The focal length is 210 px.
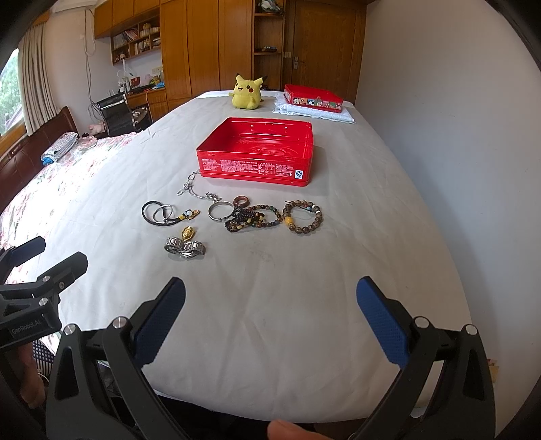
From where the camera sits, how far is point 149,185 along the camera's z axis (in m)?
0.420

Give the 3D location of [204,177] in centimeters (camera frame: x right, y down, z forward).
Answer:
(-15.2, -10.0, 44.3)

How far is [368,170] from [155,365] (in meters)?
0.595

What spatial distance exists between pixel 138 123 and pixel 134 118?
0.325 feet

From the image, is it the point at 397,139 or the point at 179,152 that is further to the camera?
the point at 397,139

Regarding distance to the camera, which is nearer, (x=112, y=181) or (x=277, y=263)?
(x=277, y=263)

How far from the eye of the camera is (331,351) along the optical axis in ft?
0.678

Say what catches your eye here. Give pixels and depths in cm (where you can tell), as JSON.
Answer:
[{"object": "desk", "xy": [271, 305], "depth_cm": 25.1}, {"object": "jewelry", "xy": [237, 216], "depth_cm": 34.9}, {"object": "open red tin", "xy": [255, 152]}]

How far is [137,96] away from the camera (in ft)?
6.297

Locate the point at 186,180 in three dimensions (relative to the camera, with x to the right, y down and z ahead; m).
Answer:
(-0.192, -0.094, 0.434)

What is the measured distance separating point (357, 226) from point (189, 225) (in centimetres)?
29.8

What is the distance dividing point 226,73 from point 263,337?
242.9cm

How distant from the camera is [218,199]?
1.284 ft

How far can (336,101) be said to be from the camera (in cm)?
78.4

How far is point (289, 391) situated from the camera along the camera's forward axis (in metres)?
0.173

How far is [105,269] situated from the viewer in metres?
0.263

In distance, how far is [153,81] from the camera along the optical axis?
2.243 m
